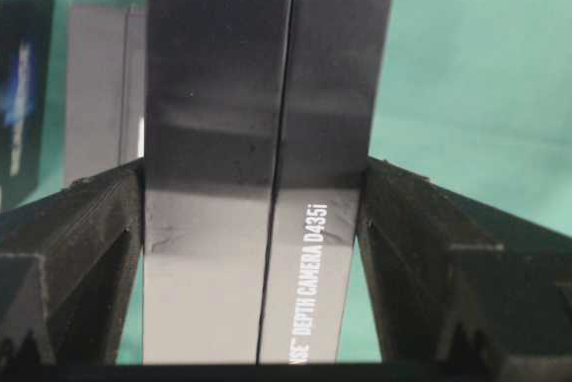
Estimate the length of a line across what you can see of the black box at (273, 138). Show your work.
Actual size ≈ 5.0 cm
Edge pixels: (145, 137), (370, 139)
Size in the image = sqrt((370 - 145)^2 + (139 - 137)^2) = 225 px
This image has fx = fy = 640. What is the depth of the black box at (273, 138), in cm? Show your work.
Depth = focal length * actual size / size in the image = 640 * 5.0 / 225 = 14.2 cm
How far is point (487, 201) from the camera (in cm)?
44.3
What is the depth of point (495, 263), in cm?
8.8
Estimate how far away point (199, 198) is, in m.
0.148
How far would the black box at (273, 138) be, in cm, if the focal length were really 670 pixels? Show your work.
Depth = focal length * actual size / size in the image = 670 * 5.0 / 225 = 14.9 cm
